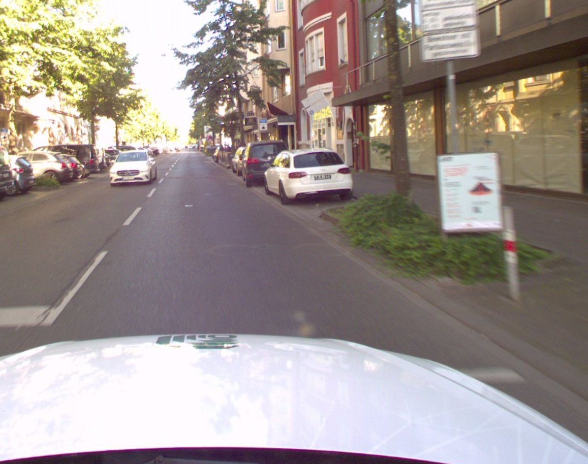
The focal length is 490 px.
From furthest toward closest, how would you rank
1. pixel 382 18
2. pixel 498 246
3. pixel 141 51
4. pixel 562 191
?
pixel 141 51, pixel 562 191, pixel 382 18, pixel 498 246

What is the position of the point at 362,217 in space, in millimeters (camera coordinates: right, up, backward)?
(1021, 272, -8496)

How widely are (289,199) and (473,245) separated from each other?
7.43 meters

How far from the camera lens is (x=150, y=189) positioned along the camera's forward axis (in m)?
18.0

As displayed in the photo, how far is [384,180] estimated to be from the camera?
53.3ft

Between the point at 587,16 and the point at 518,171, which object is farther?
the point at 518,171

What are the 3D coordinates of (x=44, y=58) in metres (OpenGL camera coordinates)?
(-9.44, 6.41, -16.54)

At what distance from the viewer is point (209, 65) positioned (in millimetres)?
28363

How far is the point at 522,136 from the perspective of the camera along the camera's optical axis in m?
12.1

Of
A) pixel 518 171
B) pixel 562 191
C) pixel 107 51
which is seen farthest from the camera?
pixel 107 51

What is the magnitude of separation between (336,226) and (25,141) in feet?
109

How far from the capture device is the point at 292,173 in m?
12.5

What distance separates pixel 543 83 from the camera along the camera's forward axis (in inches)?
442

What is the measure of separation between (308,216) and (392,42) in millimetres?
4025

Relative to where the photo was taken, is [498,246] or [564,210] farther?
[564,210]

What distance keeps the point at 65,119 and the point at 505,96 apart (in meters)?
43.4

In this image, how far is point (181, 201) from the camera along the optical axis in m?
13.6

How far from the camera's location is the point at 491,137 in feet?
43.2

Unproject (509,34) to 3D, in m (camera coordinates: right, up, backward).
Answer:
(4.73, 4.46, -11.82)

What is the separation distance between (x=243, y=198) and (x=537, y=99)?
7.59 metres

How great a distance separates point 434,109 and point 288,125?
21.1 meters

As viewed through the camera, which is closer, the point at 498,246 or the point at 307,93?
the point at 498,246

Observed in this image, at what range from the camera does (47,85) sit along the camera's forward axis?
19134mm
